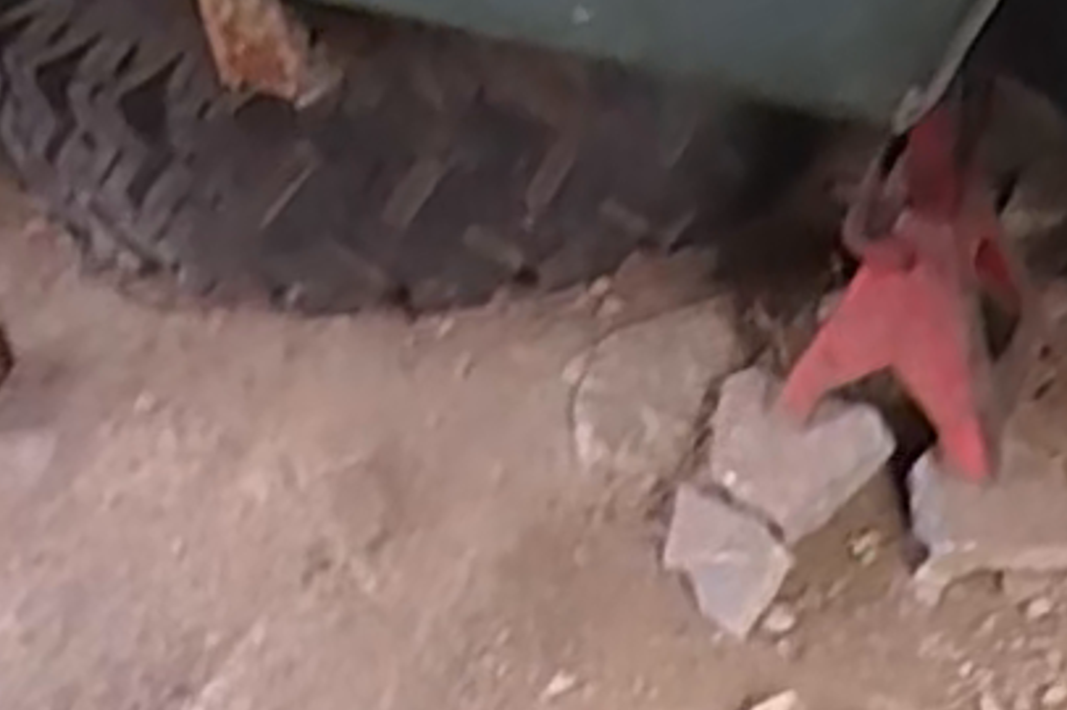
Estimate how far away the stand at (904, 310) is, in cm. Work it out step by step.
Opposite edges: (963, 92), (982, 480)
Actual size ≈ 26.8 cm
Apparent size = √((982 - 963)² + (480 - 92)²) = 388 px
Focal length ≈ 1640 px
Distance from the camera = focal length × actual size / apparent size = 1640 × 26.8 / 388 = 113.3 cm
